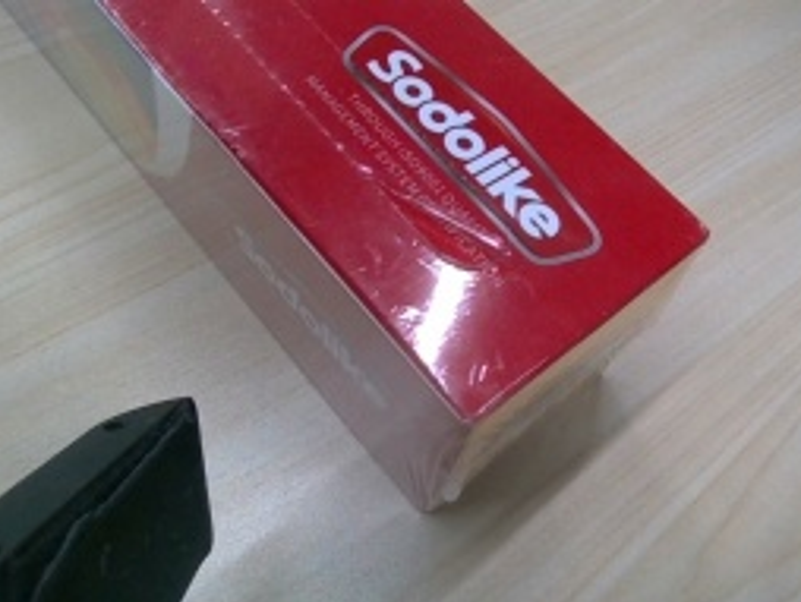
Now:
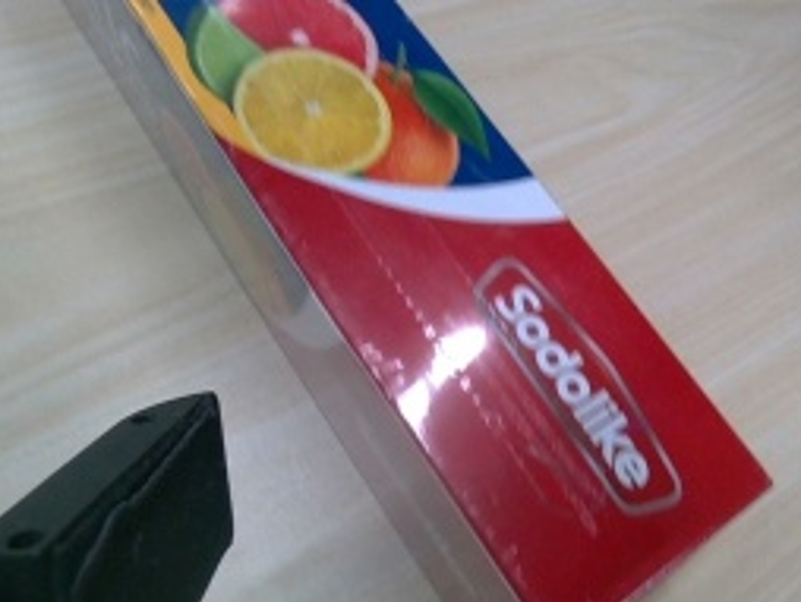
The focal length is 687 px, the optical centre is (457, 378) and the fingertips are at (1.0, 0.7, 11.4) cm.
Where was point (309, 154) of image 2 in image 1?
out of view
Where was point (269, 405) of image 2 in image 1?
[163, 271]
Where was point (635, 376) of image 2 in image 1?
[536, 130]
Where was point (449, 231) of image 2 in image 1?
[313, 5]
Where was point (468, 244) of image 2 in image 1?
[334, 13]
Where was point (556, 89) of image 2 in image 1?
out of view
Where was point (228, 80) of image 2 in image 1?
out of view
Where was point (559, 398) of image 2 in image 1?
[449, 154]
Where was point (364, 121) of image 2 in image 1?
out of view
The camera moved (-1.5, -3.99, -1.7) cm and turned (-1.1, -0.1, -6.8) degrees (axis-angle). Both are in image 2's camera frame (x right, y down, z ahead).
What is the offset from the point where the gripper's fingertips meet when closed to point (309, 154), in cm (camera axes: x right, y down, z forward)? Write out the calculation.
Match in image 1: out of view, so can't triangulate
Depth by eye ≈ 12.9 cm
Right of the camera = (x - centre x) × depth / focal length = (309 - 457) × 12.9 / 687 = -2.8 cm
Down from the camera = (y - centre y) × depth / focal length = (154 - 378) × 12.9 / 687 = -4.2 cm
From the fingertips = (right, down, depth) - fingertips = (-2.8, -4.2, 12.9) - (1.0, 0.7, 11.4) = (-3.8, -4.9, 1.5) cm
Between the fingers? no
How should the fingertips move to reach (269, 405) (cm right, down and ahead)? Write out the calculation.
Match in image 1: (163, 271)
Lens distortion: small
Corrected for the turn = (163, 271) rotated by (1.1, 0.1, 6.8) degrees = (179, 223)
Disparity in y = 223 - 405 = -182 px
Pixels from centre = 223 - 378 = -155 px
Depth = (focal length × move down - pixels from centre × move ahead) / disparity = (687 × (-3.99) - (-155) × (-1.7)) / (-182) = (-2741.13 - 263.5) / (-182) = -3004.63 / (-182) = 16.5 cm
Right of the camera = (x - centre x) × depth / focal length = (269 - 457) × 16.5 / 687 = -4.5 cm
Down from the camera = (y - centre y) × depth / focal length = (405 - 378) × 16.5 / 687 = 0.6 cm
From the fingertips = (right, down, depth) - fingertips = (-4.5, 0.6, 16.5) - (1.0, 0.7, 11.4) = (-5.5, -0.1, 5.1) cm
Between the fingers? no
